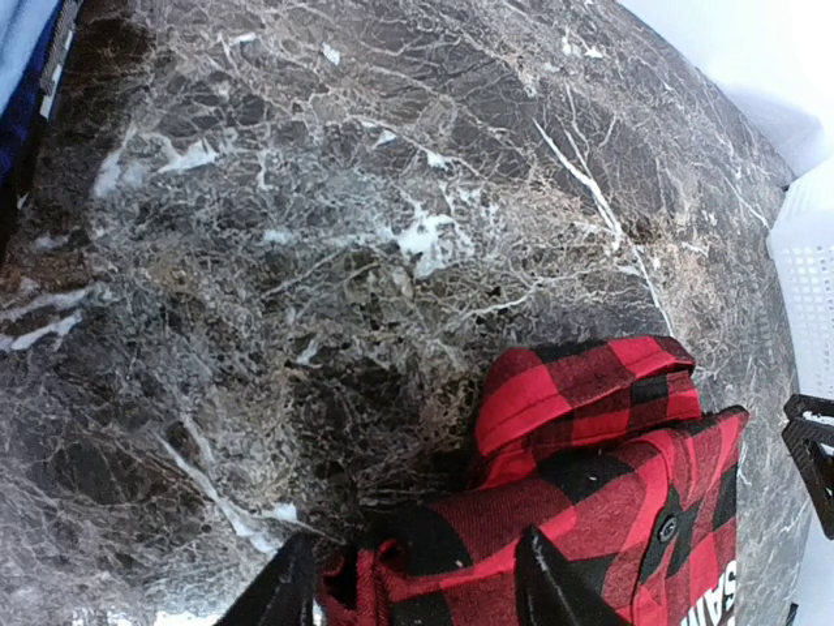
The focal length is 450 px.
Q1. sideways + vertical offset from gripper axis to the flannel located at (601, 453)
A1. In the end effector's frame, pointing the fingers straight at the flannel located at (601, 453) calls for a shift of 7.2 centimeters to the right and 2.5 centimeters down.

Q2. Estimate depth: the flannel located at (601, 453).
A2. From the lens, the flannel located at (601, 453) is about 15.5 centimeters away.

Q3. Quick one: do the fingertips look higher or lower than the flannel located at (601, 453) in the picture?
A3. In the picture, the fingertips appear lower than the flannel located at (601, 453).

